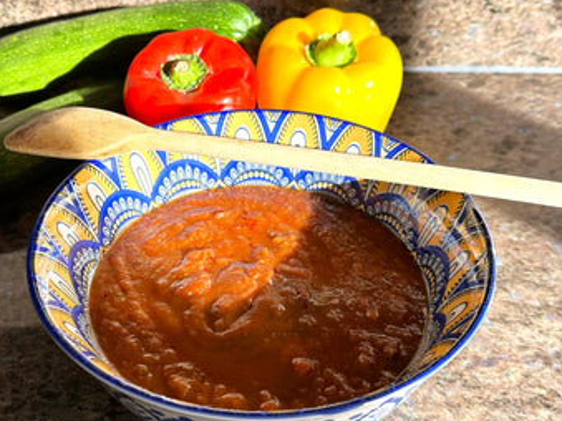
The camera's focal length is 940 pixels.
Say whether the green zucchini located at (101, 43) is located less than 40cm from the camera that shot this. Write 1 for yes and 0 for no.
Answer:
0
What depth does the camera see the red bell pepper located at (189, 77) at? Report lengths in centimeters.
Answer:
Maybe 54.6cm.
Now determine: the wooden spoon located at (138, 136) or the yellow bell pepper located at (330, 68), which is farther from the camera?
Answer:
The yellow bell pepper lies farther out.
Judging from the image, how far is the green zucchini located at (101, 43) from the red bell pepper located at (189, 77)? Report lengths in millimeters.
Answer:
roughly 75mm
